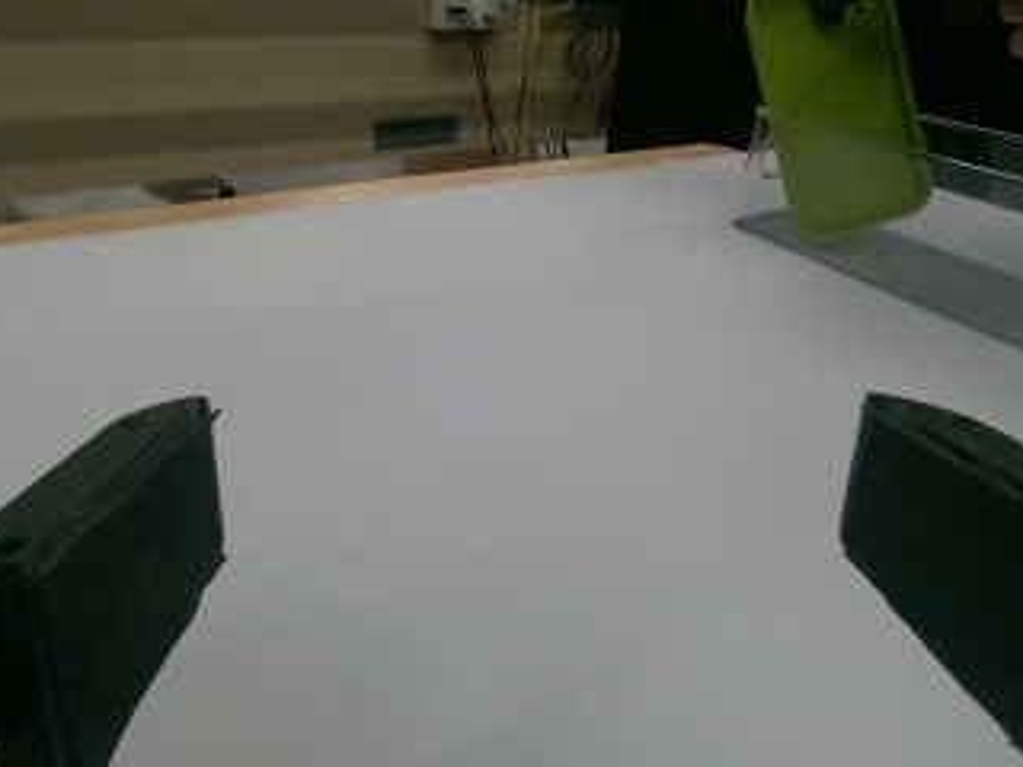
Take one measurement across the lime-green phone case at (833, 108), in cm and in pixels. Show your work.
True span: about 8.1 cm
Edge pixels: (770, 122), (908, 92)
Span in the image = sqrt((908 - 770)^2 + (122 - 92)^2) = 141 px
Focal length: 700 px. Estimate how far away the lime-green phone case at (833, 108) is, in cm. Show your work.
Depth = focal length * true span / span in the image = 700 * 8.1 / 141 = 40.2 cm
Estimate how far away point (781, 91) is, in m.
0.417
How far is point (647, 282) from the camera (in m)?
0.372
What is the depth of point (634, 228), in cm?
44.0
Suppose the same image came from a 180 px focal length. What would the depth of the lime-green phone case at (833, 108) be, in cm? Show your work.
Depth = focal length * true span / span in the image = 180 * 8.1 / 141 = 10.3 cm
